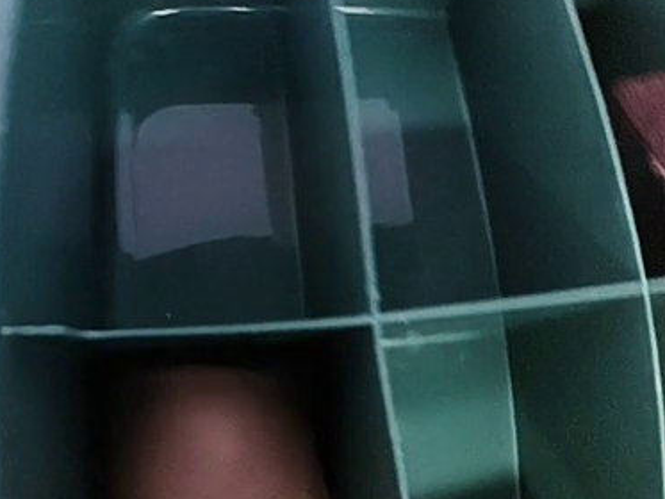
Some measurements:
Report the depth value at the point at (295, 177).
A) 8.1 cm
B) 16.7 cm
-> B)
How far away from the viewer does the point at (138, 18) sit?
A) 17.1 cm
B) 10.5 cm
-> A)
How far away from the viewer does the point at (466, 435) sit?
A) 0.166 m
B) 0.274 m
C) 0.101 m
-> A)
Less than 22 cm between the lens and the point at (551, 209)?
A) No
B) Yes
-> B)
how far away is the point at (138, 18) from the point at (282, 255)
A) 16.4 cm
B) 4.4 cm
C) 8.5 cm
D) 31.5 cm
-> C)
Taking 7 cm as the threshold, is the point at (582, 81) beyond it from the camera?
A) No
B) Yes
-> B)
